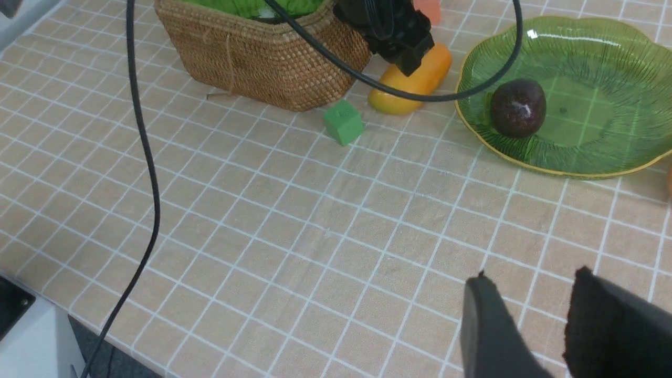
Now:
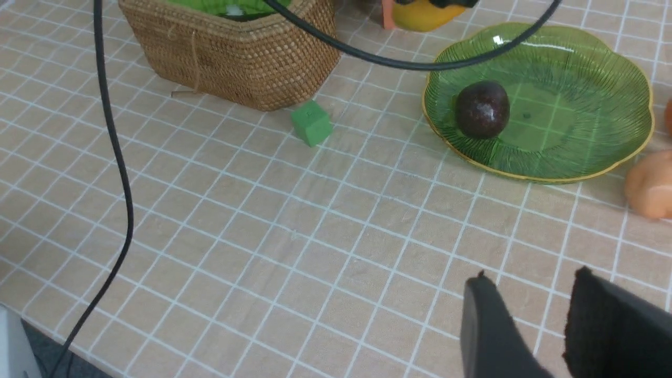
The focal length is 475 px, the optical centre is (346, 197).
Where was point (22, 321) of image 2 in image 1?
[69, 317]
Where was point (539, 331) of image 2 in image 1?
hidden
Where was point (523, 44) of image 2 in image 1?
[558, 37]
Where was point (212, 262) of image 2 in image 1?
[249, 260]
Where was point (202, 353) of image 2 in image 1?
[240, 348]
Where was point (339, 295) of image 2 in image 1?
[373, 292]
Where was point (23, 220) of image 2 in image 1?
[69, 221]
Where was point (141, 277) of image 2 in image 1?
[181, 275]
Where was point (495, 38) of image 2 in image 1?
[529, 32]
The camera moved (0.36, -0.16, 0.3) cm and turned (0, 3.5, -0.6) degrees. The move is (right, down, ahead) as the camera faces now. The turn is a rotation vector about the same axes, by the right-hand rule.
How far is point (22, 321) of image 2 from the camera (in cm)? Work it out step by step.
In image 1: (69, 317)
Lens distortion: small
Corrected for the turn = (69, 317) rotated by (0, -3.5, 0.6) degrees = (27, 319)
Disparity in x = 27 - 22 = 5 px, too small to triangulate
Depth by eye ≈ 51.8 cm
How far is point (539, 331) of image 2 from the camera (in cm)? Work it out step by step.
In image 1: hidden, so can't triangulate
Depth by eye ≈ 43.2 cm
